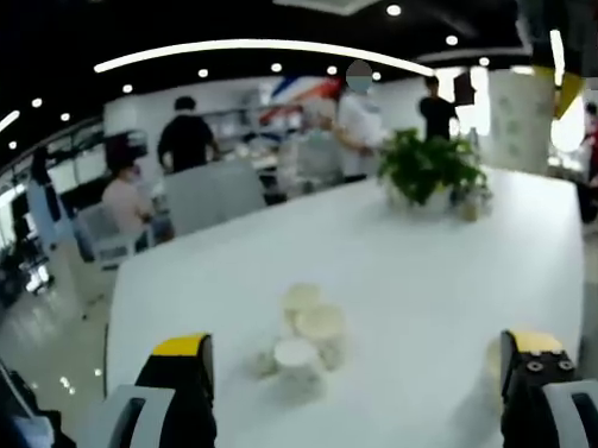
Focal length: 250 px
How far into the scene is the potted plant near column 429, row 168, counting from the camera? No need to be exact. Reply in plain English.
The potted plant near column 429, row 168 sits 27 inches from the camera.
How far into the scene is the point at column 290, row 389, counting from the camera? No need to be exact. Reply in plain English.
The point at column 290, row 389 sits 11 inches from the camera.
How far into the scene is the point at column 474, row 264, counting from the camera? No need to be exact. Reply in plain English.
The point at column 474, row 264 sits 19 inches from the camera.
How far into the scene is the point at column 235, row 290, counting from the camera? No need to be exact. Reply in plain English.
The point at column 235, row 290 sits 23 inches from the camera.
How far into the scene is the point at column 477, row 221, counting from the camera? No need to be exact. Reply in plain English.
The point at column 477, row 221 sits 28 inches from the camera.
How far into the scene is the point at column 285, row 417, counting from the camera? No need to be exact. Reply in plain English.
The point at column 285, row 417 sits 10 inches from the camera.
